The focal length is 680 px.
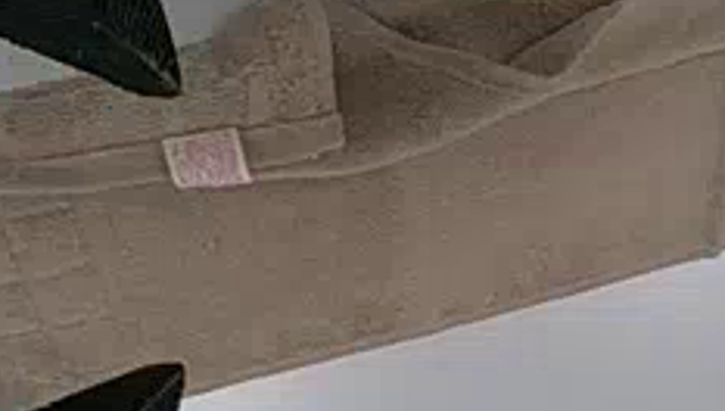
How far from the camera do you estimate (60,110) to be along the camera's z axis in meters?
0.296

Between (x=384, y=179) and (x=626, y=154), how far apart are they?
0.455 ft

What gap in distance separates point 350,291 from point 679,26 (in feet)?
0.727

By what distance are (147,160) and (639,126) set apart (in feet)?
0.825

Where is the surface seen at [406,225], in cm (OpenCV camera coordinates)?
(2.4, 1.1, 35.6)

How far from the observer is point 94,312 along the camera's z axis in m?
0.340

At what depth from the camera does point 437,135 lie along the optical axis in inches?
12.96

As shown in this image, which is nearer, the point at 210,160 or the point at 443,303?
the point at 210,160

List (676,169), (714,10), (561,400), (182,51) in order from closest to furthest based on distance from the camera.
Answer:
(182,51) → (714,10) → (676,169) → (561,400)

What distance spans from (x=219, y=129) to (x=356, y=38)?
2.90 inches

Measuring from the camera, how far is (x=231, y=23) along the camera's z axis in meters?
0.299

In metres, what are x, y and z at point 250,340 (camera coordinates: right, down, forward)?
(-0.059, 0.072, 0.366)

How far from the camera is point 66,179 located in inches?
12.13

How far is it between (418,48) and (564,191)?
0.120 metres

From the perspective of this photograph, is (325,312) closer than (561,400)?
Yes

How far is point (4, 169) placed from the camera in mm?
302

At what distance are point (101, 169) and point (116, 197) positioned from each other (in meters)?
0.015

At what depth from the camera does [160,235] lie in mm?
330

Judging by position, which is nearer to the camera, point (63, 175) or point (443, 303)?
point (63, 175)

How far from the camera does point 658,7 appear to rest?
1.080ft

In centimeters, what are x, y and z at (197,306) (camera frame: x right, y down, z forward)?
(-8.2, 5.1, 35.1)

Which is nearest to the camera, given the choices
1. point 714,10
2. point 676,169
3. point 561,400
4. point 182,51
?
point 182,51

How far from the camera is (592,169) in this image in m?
0.364
